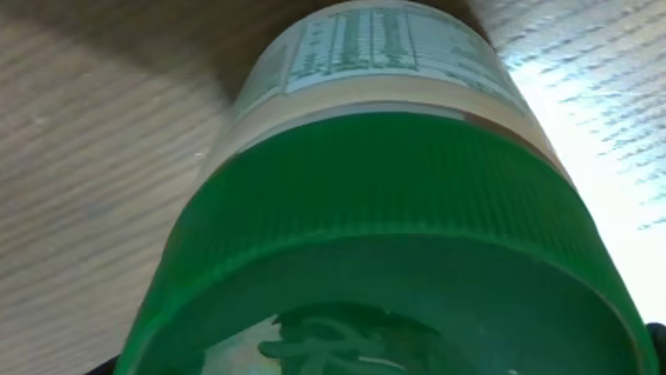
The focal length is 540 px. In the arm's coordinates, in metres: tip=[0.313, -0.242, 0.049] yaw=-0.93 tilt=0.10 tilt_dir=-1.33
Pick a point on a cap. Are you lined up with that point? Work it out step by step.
Cap: pixel (377, 279)
Going straight down, the gripper lands at: (389, 184)
Gap right in the picture ≈ -0.005 m
Gap up in the picture ≈ 0.035 m (measured in the arm's xy plane; from this camera angle, the point appears below the landing spot)
Picture right, in the arm's axes = (cos(yaw), sin(yaw)) = (cos(-0.93), sin(-0.93)) = (0.598, -0.802)
Picture up, in the arm's axes = (-sin(yaw), cos(yaw)) = (0.802, 0.598)
Move = gap right × picture right + gap up × picture up = -0.005 × (0.598, -0.802) + 0.035 × (0.802, 0.598) = (0.025, 0.025) m
Goal = tip + move = (0.313, -0.242) + (0.025, 0.025) = (0.338, -0.217) m
Length of the move = √(0.025² + 0.025²) = 0.035 m
Lined up (within 0.02 m)? 0.035 ≥ 0.02, so no
